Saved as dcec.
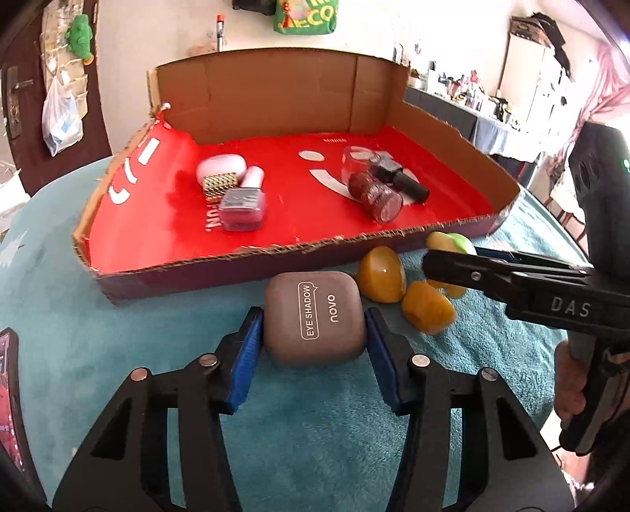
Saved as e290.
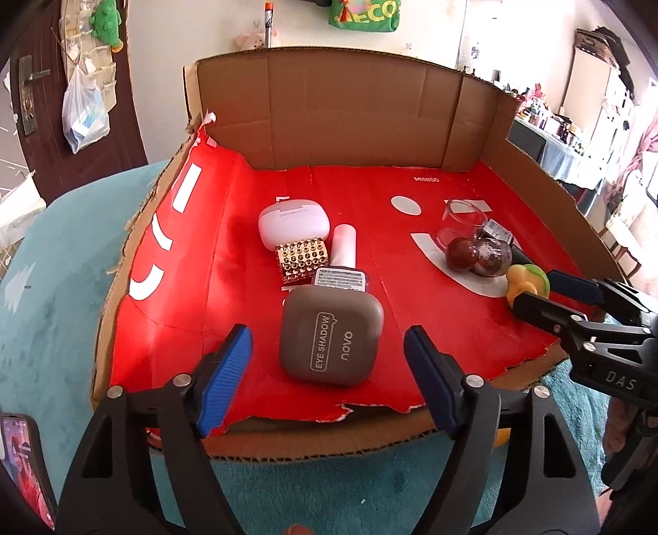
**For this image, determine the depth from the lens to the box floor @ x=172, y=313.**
4.7 in

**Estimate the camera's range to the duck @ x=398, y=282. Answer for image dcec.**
5.7 in

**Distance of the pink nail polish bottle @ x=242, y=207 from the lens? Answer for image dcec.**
6.9 in

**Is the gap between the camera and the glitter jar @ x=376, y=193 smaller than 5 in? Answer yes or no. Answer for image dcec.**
no

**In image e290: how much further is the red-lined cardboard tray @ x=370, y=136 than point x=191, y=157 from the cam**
2.9 in

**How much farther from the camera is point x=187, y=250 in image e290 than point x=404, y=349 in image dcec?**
2.5 in

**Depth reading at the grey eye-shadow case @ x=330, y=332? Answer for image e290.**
4.5 in

